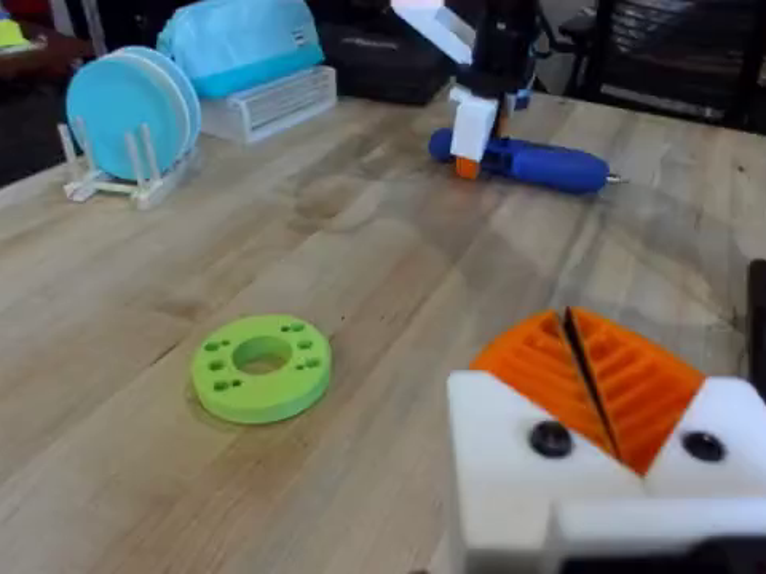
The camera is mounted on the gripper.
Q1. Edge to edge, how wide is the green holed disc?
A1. Around 3.5 inches

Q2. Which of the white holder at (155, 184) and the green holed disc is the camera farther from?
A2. The white holder

